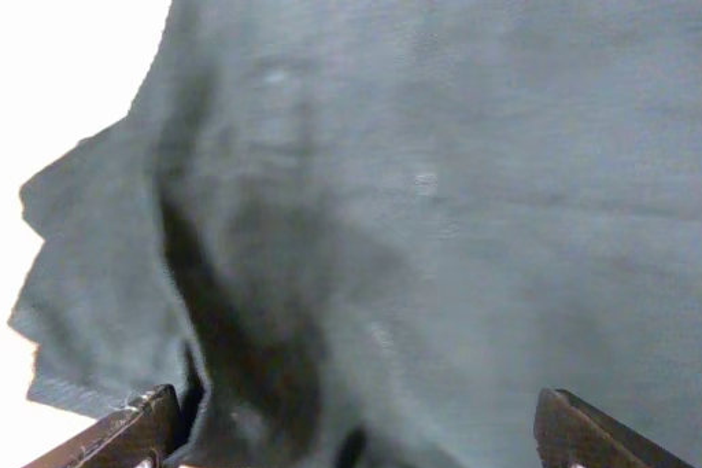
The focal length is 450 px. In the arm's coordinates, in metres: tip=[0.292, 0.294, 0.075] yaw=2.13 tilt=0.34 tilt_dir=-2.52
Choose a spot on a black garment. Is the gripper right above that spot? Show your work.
Black garment: pixel (424, 207)
Going straight down, the gripper lands at: (372, 321)
Offset right in the image ≈ 0.018 m
Offset up in the image ≈ 0.043 m
Image right, in the arm's axes = (cos(yaw), sin(yaw)) = (cos(2.13), sin(2.13)) = (-0.531, 0.848)
Image up, in the arm's axes = (-sin(yaw), cos(yaw)) = (-0.848, -0.531)
Move = offset right · image right + offset up · image up = 0.018 · (-0.531, 0.848) + 0.043 · (-0.848, -0.531) = (-0.046, -0.008) m
Goal = tip + move = (0.292, 0.294) + (-0.046, -0.008) = (0.246, 0.286) m
Length of the move = √((-0.046)² + (-0.008)²) = 0.047 m
Lined up (within 0.02 m)? 0.047 ≥ 0.02, so no
